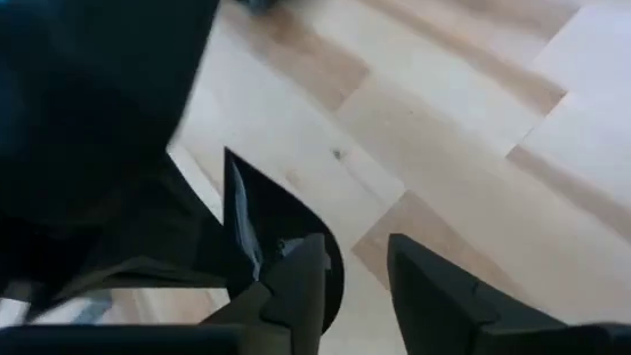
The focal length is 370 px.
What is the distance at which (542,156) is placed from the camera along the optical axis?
17.3 centimetres

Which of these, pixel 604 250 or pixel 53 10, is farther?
pixel 604 250

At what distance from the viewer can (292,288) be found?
70 millimetres

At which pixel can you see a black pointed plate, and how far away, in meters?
(265, 226), 0.169 meters

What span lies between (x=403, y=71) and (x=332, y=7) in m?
0.08

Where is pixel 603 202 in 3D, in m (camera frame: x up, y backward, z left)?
(-0.011, -0.156, -0.125)

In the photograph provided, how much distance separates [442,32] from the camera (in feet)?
0.72

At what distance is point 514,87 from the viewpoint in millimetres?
190

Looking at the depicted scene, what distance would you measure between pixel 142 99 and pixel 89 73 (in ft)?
0.04

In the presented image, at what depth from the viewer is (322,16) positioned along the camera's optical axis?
271 millimetres

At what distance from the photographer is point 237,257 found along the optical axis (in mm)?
162

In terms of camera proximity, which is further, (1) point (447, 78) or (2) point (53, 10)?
(1) point (447, 78)

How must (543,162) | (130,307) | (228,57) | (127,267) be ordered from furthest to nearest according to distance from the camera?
1. (228,57)
2. (130,307)
3. (543,162)
4. (127,267)

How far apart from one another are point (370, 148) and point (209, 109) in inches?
5.65

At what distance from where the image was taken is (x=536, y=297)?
155mm

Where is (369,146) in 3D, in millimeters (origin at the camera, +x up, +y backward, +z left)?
(18, -218, -32)

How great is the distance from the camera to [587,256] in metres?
0.15
